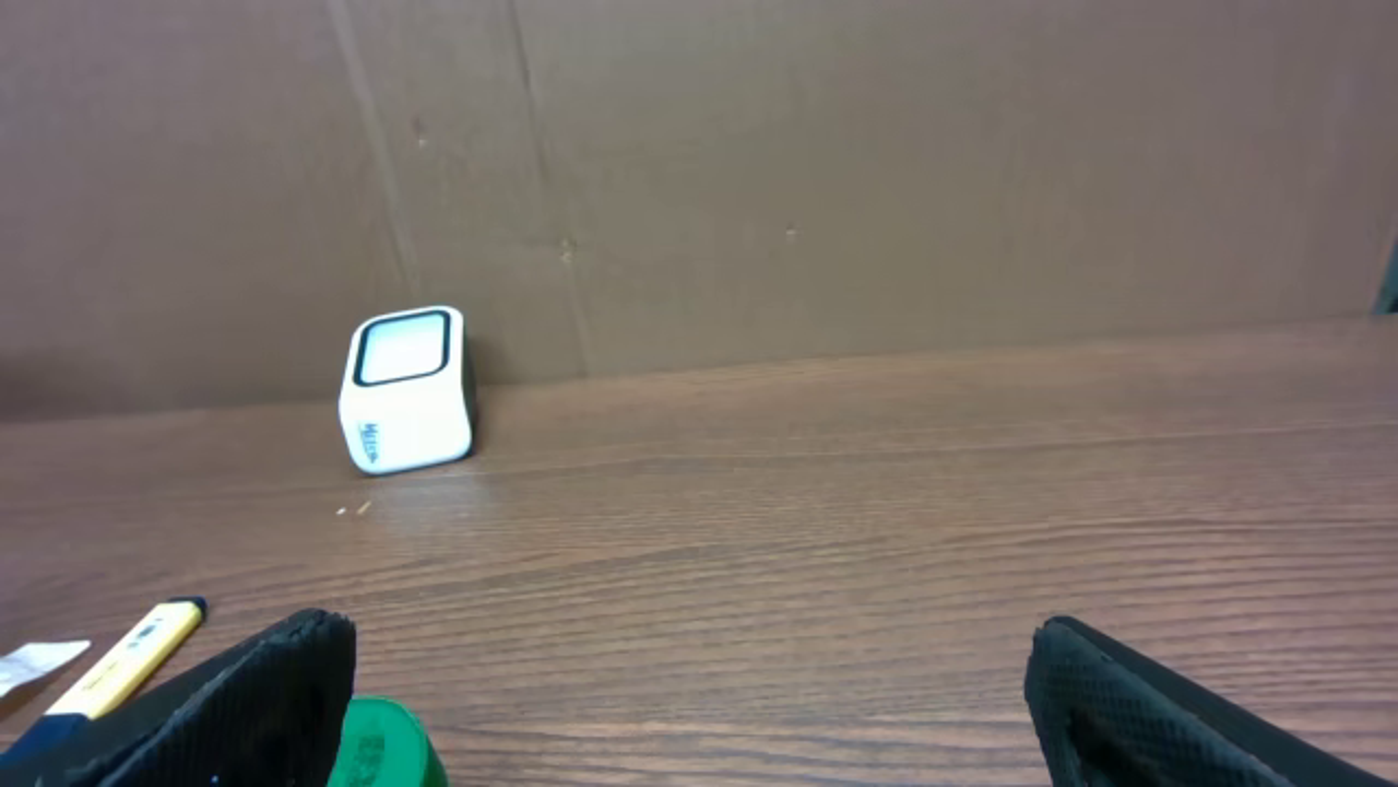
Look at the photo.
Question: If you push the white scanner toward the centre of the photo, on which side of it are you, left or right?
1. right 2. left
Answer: 2

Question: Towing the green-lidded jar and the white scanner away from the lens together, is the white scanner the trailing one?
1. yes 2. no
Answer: 2

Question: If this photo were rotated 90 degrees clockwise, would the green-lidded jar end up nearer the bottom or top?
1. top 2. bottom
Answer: 1

